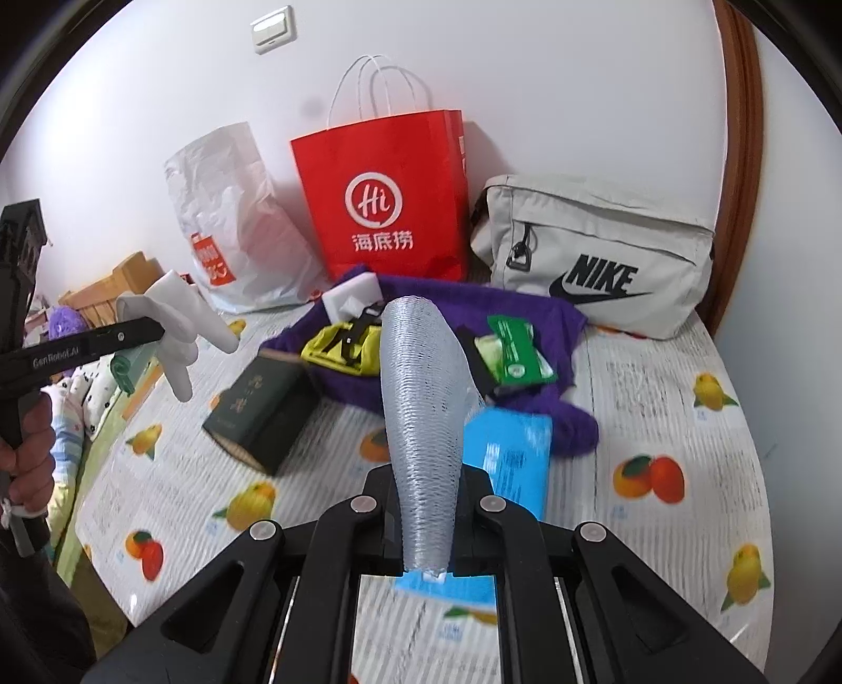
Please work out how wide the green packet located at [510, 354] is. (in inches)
2.2

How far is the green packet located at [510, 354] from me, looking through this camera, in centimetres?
33.6

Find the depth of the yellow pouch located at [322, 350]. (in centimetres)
39.5

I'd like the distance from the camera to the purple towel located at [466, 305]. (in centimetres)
44.7

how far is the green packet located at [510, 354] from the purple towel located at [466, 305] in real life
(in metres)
0.135

